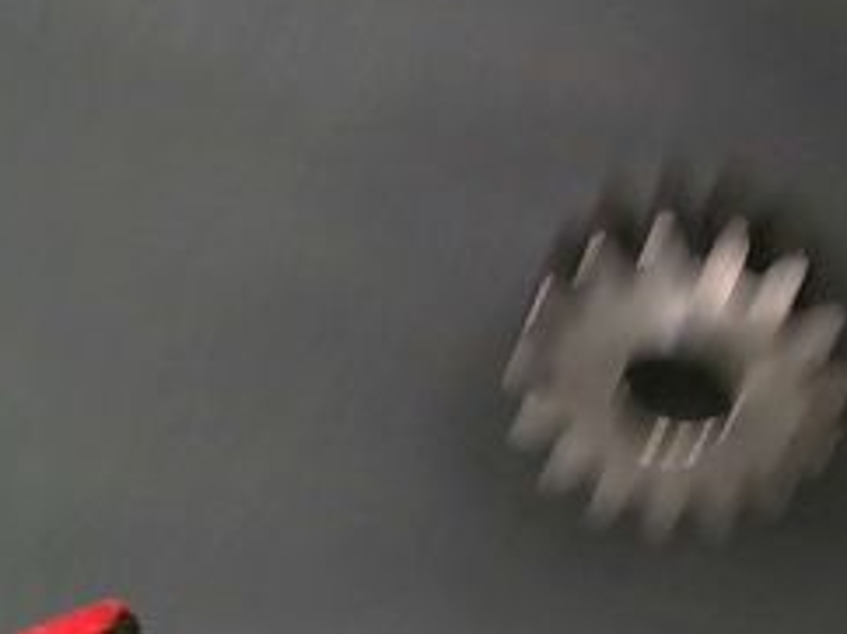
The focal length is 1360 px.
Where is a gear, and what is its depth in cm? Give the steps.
Location: (684, 390)
Endpoints: (522, 333), (840, 418)
Size in pixels = √((840 − 522)² + (418 − 333)²) = 329 px
Physical size ≈ 4.0 cm
Depth = focal length × physical size ÷ size in pixels = 1360 × 4.0 ÷ 329 = 16.5 cm
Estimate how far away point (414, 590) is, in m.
0.212
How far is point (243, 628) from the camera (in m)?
0.219
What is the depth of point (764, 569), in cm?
20.4
